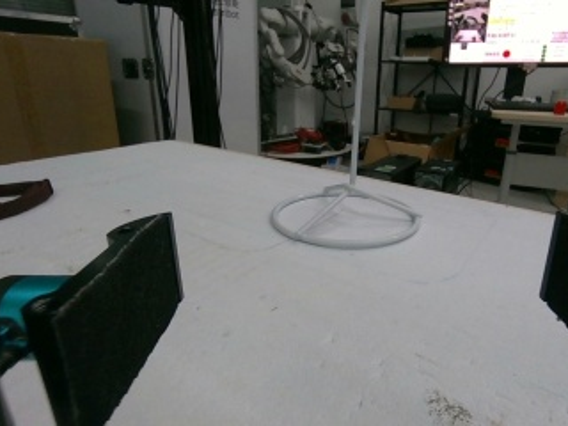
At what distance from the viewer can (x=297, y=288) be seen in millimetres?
249

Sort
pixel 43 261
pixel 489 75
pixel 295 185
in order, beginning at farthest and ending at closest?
pixel 489 75, pixel 295 185, pixel 43 261

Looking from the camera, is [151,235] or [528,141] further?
[528,141]

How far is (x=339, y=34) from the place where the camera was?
135.14 inches

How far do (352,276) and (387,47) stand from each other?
3573 millimetres

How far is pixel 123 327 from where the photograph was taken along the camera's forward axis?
74 millimetres

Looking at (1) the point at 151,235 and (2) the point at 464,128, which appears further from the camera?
(2) the point at 464,128

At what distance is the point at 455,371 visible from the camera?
0.576 feet

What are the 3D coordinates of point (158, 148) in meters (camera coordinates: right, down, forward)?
(-0.209, -0.109, 0.672)

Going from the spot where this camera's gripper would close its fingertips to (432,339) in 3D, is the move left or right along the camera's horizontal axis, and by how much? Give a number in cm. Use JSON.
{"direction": "right", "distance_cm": 5.9}

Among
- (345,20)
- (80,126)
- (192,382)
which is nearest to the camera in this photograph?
(192,382)

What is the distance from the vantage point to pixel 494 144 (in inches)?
104.27

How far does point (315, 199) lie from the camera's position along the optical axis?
0.413 metres

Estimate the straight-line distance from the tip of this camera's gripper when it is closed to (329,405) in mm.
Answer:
91

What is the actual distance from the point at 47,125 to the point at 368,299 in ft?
6.657

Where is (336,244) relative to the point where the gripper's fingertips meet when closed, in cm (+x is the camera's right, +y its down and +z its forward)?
(2.3, 1.8, 19.2)

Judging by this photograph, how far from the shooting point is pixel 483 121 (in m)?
2.631

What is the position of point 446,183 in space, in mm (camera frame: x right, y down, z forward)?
(763, -137, 1747)

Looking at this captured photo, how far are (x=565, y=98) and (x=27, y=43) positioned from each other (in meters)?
2.248

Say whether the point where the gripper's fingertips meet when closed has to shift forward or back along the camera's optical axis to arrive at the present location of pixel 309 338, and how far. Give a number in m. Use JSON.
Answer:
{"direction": "forward", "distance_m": 0.092}

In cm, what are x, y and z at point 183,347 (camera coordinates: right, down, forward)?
(-5.0, 6.8, 20.1)

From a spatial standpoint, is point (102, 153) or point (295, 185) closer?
point (295, 185)

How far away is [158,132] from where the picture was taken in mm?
2348

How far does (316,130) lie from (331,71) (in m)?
0.516

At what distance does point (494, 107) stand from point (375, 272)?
141.6 centimetres

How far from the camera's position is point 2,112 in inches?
68.14

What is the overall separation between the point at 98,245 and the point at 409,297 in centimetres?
23.9
